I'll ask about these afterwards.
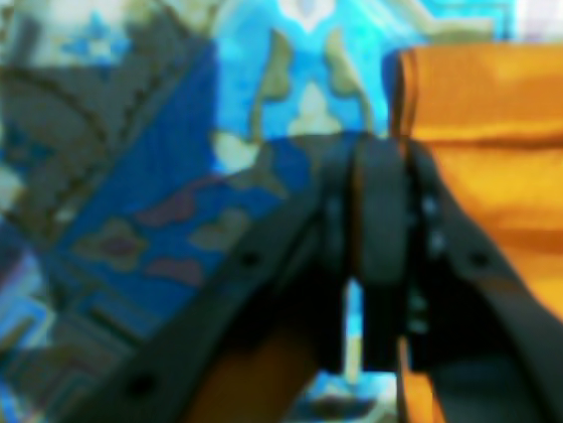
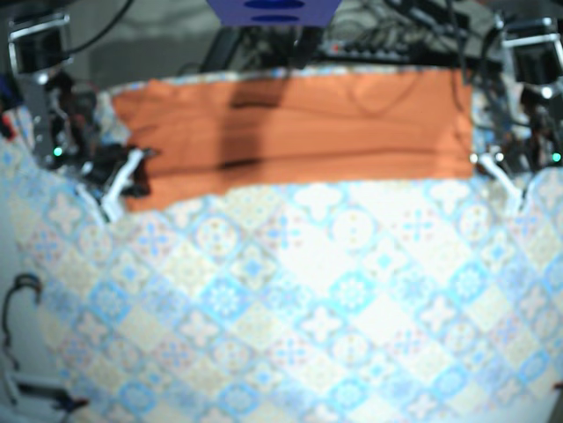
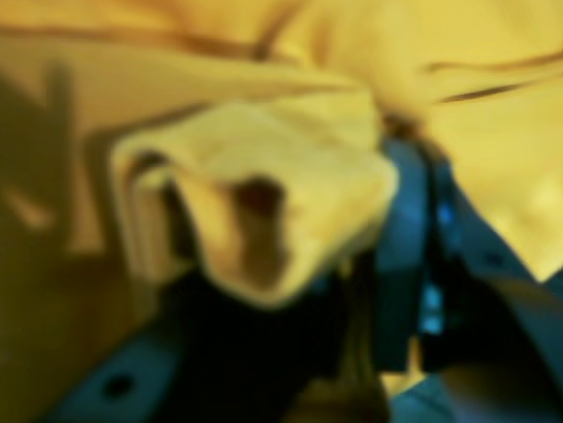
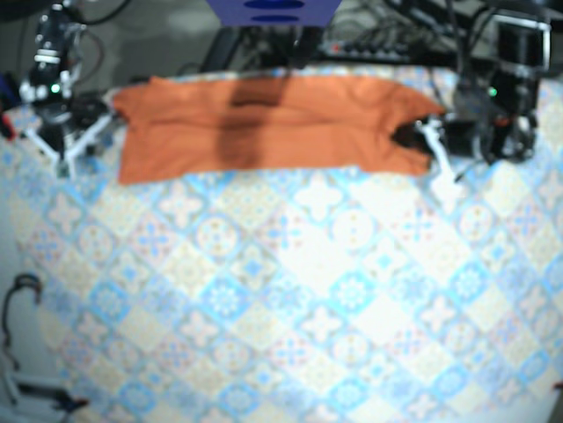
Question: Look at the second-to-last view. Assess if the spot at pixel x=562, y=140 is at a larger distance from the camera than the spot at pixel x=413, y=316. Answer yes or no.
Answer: Yes

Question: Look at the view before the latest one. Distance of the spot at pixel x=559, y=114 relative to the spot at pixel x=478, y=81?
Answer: Approximately 4.3 cm

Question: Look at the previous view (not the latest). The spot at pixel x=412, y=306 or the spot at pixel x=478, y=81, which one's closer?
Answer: The spot at pixel x=412, y=306

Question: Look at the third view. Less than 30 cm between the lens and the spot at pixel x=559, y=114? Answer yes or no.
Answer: Yes

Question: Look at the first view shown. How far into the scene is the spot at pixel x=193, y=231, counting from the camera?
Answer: Approximately 13.4 cm

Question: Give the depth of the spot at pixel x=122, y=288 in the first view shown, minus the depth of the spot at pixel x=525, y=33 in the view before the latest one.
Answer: -3.4 cm

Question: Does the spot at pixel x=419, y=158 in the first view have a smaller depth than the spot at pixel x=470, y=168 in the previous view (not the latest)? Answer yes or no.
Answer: Yes

